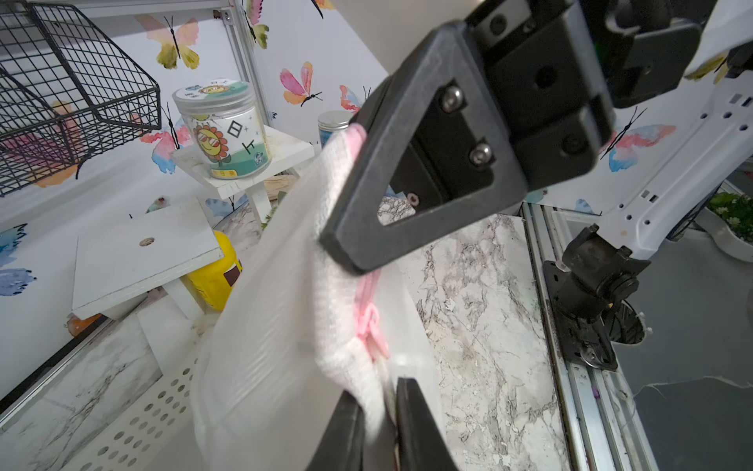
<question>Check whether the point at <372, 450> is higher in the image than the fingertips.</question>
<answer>No.</answer>
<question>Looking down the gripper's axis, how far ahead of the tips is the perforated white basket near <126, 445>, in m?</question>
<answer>0.099 m.</answer>
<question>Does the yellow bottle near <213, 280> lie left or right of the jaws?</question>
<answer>Left.</answer>
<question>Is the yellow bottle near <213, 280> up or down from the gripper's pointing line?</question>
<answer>Down.</answer>
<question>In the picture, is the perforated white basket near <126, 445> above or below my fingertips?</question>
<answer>Below.</answer>
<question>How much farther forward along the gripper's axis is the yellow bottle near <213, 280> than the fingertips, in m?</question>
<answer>0.269 m.</answer>
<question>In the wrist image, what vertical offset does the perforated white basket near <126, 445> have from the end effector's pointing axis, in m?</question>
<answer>Down by 0.227 m.</answer>
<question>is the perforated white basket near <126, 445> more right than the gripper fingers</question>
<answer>No.</answer>
